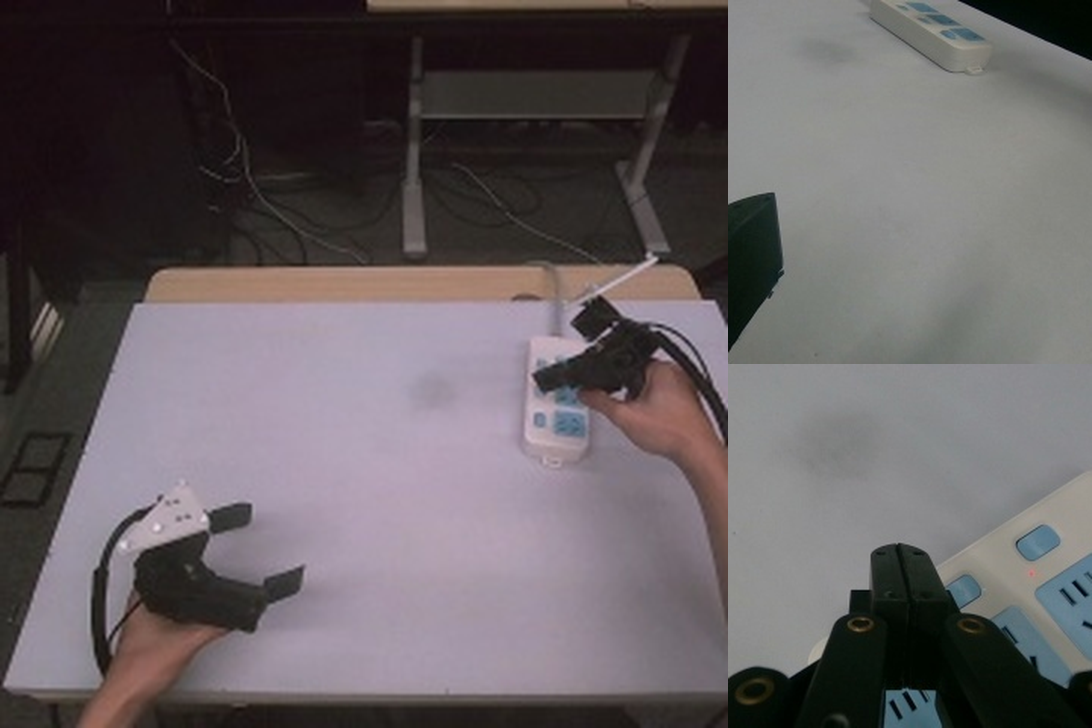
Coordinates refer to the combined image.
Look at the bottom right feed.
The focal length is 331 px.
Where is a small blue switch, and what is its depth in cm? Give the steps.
Position in the image: (963, 588)
Endpoints: (958, 580), (972, 601)
Size in the image = sqrt((972 - 958)**2 + (601 - 580)**2) = 25 px
Real size ~ 1.1 cm
Distance from the camera = focal length * real size / size in the image = 331 * 1.1 / 25 = 14.6 cm
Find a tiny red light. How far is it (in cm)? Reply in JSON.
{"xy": [1030, 572], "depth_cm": 14.0}
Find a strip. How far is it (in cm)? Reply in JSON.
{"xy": [1073, 552], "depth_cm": 14.1}
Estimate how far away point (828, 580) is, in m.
0.18
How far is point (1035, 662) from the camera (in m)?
0.13
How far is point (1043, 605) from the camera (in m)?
0.14
